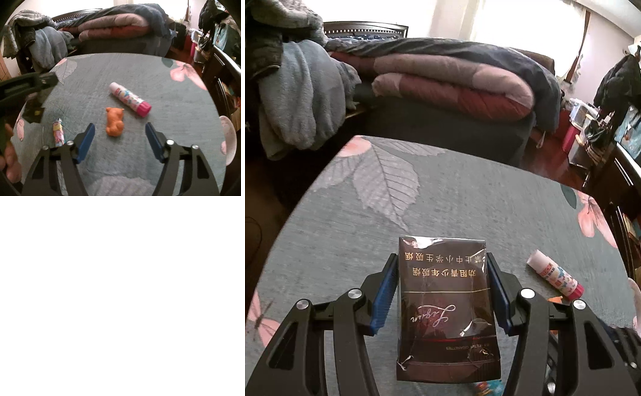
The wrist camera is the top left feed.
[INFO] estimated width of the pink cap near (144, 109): 1.8 cm
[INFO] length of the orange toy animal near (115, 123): 4.2 cm
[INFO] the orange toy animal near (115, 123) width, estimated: 2.3 cm
